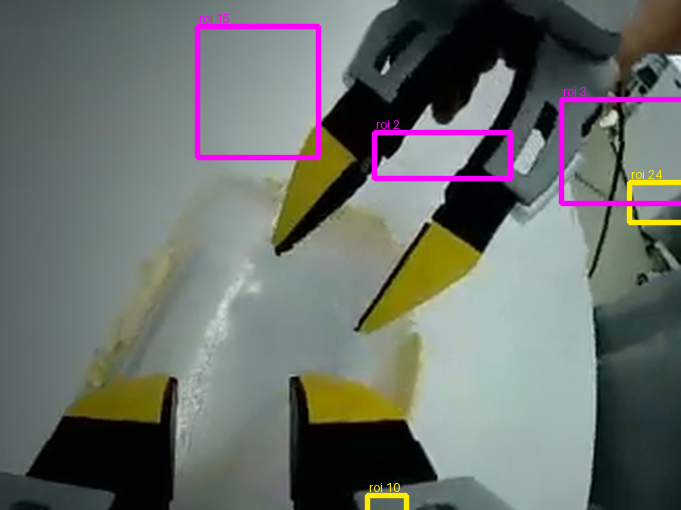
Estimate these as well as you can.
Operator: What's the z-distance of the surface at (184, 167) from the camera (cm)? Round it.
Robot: 27
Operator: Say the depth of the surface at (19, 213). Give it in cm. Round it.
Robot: 21
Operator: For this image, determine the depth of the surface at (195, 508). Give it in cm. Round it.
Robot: 18
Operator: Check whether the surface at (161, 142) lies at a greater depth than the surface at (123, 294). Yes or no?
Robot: yes
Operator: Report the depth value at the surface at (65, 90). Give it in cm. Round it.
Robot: 26
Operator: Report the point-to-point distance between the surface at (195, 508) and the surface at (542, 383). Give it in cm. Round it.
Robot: 25
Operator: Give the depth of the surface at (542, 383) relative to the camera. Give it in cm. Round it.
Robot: 30
